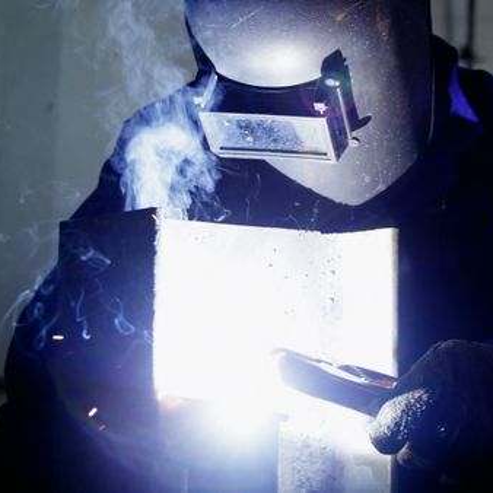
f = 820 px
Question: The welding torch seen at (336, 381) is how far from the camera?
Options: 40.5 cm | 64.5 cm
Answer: 64.5 cm

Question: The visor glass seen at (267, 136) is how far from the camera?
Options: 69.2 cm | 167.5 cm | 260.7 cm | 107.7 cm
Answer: 69.2 cm

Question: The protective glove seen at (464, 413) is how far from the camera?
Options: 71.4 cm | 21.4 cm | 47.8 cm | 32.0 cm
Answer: 71.4 cm

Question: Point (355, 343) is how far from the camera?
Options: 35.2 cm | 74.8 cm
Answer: 74.8 cm

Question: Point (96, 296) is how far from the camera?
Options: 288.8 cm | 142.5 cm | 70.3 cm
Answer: 70.3 cm

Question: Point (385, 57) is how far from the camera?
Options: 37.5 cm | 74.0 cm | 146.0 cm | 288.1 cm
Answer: 74.0 cm

